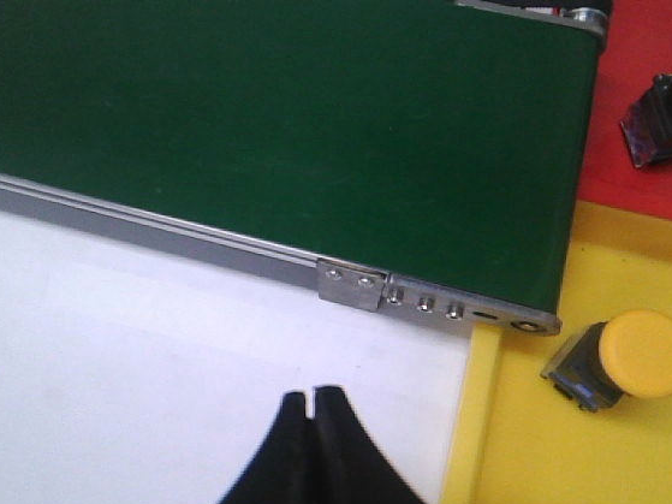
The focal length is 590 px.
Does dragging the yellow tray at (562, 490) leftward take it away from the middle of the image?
no

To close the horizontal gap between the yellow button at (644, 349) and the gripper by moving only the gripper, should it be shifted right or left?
right

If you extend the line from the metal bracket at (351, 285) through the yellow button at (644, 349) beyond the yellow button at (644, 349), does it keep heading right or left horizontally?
right

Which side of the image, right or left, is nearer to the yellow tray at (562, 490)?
right

